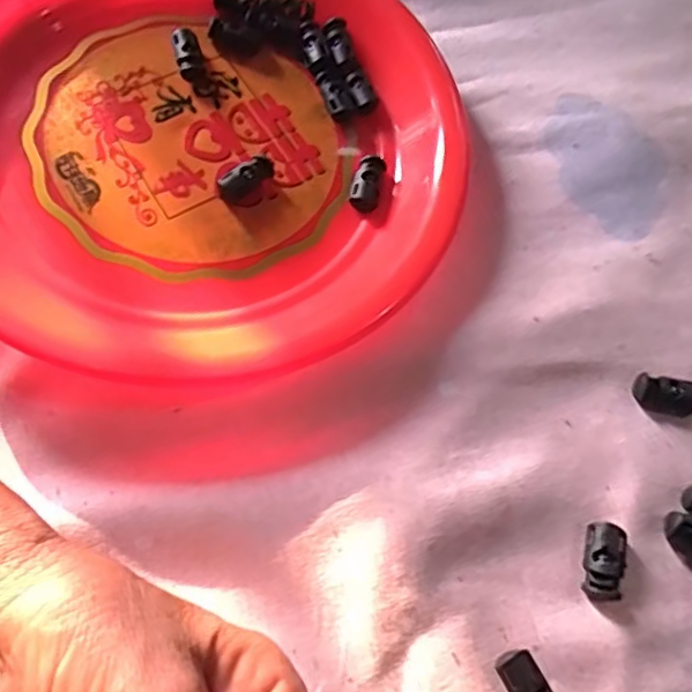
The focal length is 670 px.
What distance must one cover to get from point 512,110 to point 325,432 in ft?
0.655

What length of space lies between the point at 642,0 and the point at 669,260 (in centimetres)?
17.7

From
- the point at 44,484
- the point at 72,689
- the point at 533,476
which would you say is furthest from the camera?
the point at 533,476

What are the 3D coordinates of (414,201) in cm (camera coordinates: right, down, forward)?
(3.1, -6.7, 31.1)

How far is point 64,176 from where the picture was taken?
0.950 ft

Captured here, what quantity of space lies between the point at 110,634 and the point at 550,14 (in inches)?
15.16

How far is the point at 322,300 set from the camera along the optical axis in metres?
0.289

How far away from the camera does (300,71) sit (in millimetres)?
340

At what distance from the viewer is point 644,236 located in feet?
1.104

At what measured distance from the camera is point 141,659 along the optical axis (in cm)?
17.7

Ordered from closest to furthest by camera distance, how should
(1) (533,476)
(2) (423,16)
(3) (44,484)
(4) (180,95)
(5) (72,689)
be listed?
(5) (72,689) < (3) (44,484) < (1) (533,476) < (4) (180,95) < (2) (423,16)

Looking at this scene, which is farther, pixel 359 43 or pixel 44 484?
pixel 359 43

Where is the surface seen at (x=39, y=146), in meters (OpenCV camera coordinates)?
(-0.142, -0.093, 0.294)

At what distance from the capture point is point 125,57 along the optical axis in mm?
322

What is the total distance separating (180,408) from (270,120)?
0.151 m

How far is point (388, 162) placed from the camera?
330 millimetres

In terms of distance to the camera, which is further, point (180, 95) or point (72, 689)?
point (180, 95)

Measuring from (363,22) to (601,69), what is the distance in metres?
0.133

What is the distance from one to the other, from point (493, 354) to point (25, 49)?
264 mm

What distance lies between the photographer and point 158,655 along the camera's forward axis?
0.593 feet

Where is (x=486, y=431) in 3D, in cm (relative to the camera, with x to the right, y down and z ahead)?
(5.7, 3.5, 28.9)

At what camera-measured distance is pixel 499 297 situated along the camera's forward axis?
308 millimetres

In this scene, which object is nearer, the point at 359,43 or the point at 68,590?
the point at 68,590
